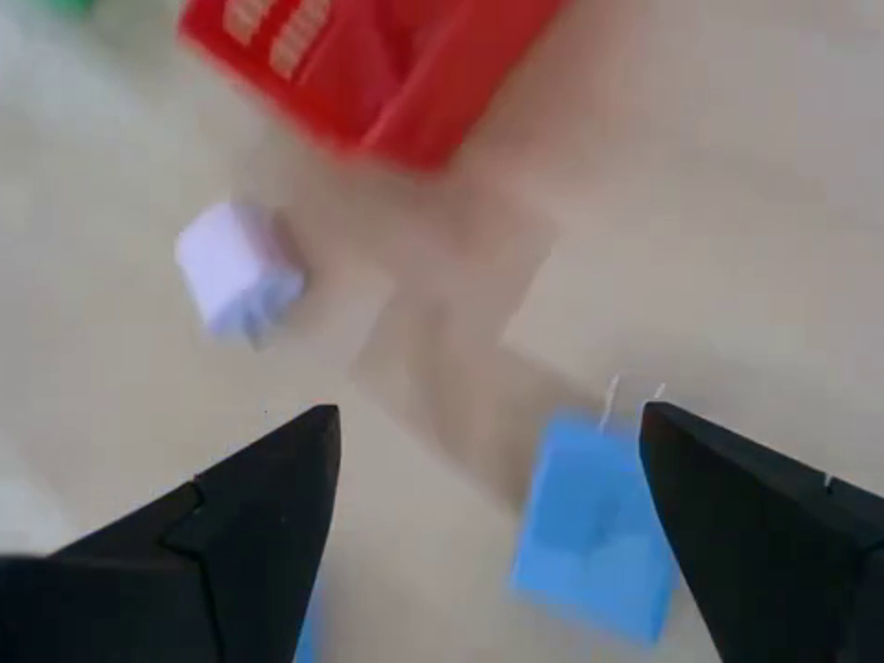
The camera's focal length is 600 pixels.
If this image were displayed normally, would the blue block seen at (595, 525) show up on the right or left half?
Options: left | right
right
If the photo is cropped starting at the upper edge, would the blue block seen at (595, 525) be removed before the pink block seen at (238, 267)?
Options: no | yes
no
To push the pink block seen at (238, 267) away from the blue block seen at (595, 525), should I put my hand on the left or right side of the pink block seen at (238, 267), as seen from the camera?
Options: left | right
right
Would the pink block seen at (238, 267) appear on the left or right if this photo were shown mirrored?
Options: right | left
right
